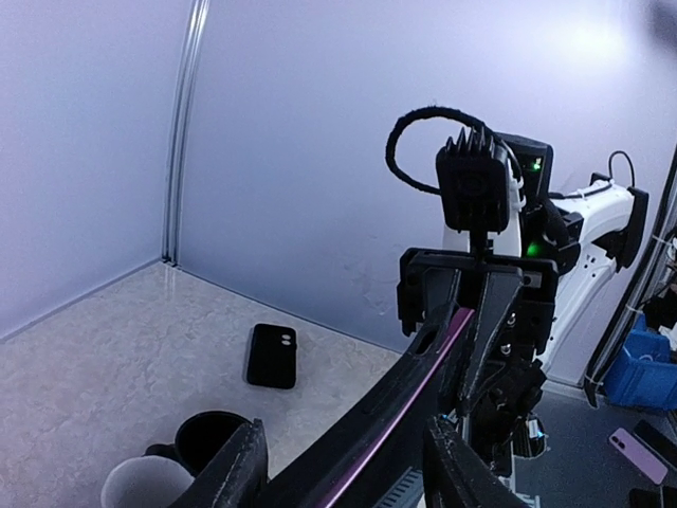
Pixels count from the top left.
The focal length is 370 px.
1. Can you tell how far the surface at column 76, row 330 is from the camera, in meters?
0.52m
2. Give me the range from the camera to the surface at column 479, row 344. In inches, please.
6in
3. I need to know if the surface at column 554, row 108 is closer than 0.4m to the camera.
No
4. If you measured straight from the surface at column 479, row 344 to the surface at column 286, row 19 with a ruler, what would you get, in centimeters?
72cm
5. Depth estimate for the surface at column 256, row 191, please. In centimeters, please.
77cm
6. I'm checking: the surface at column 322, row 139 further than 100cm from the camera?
No
